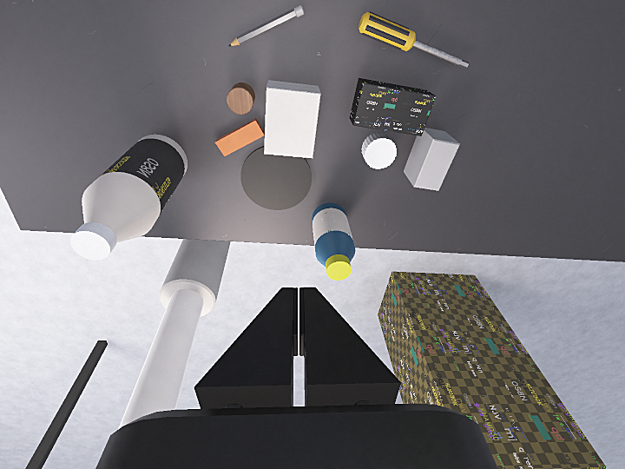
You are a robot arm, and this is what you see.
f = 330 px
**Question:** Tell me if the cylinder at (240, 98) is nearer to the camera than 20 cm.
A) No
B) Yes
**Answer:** A

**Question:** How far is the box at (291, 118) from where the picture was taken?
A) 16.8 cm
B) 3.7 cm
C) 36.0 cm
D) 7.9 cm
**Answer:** C

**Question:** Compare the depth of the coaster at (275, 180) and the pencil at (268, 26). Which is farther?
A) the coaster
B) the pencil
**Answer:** A

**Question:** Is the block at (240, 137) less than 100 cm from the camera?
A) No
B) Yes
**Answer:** B

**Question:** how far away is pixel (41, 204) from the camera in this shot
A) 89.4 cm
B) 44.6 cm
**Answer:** B

